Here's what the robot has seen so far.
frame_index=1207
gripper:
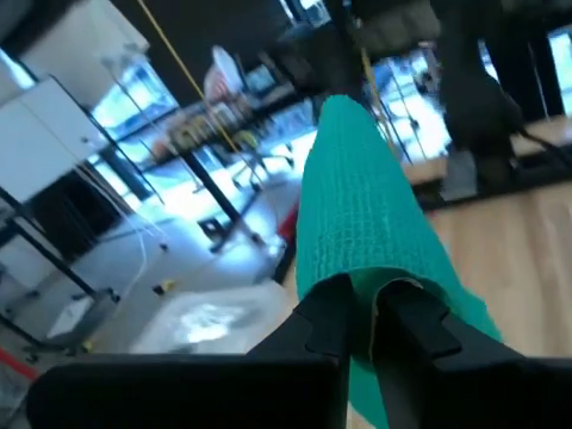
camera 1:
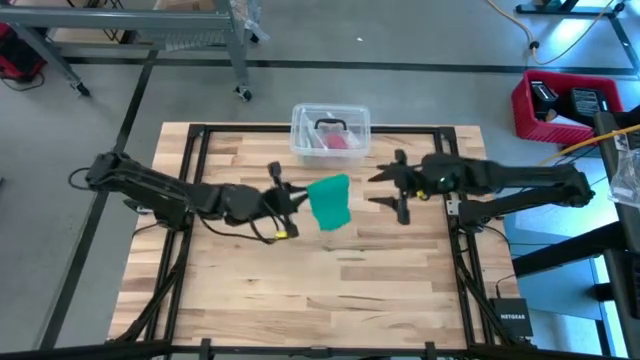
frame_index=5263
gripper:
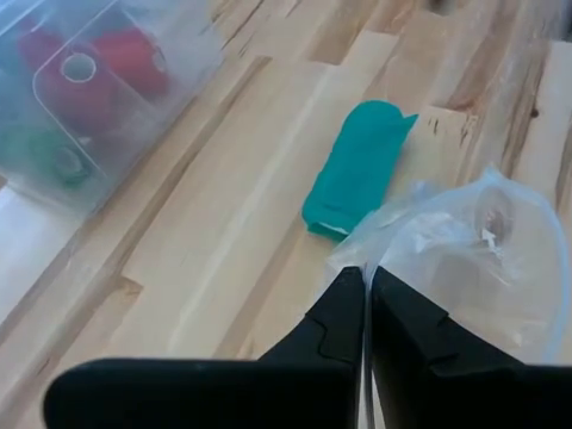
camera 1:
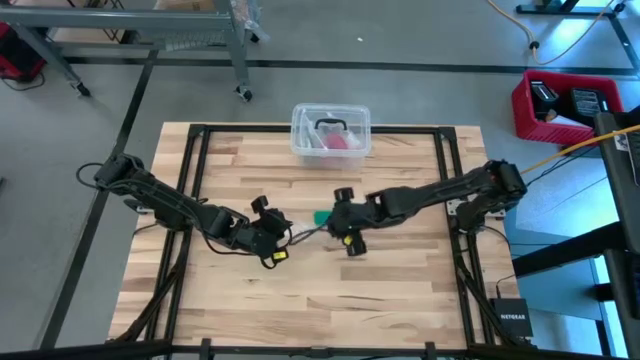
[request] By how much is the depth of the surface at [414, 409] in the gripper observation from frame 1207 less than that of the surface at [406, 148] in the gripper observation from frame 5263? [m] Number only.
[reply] 0.23
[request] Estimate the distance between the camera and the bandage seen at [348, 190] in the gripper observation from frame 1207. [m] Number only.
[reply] 0.12
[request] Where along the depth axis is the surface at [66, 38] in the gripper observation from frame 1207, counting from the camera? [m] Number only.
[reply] 3.98
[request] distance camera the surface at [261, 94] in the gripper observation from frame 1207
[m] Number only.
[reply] 2.44
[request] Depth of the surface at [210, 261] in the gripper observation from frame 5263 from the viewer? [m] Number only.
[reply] 0.28
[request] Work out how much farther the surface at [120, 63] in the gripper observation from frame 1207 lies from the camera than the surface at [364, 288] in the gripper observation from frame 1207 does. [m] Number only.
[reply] 3.86
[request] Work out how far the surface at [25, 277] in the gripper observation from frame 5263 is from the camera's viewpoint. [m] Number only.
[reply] 0.31
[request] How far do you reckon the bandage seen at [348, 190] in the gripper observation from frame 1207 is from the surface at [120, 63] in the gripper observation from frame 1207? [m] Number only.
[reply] 4.44
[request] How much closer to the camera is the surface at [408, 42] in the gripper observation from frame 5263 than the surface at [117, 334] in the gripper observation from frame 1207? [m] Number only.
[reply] 2.56
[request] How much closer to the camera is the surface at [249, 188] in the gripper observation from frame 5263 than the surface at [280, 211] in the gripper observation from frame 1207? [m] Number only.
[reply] 2.80
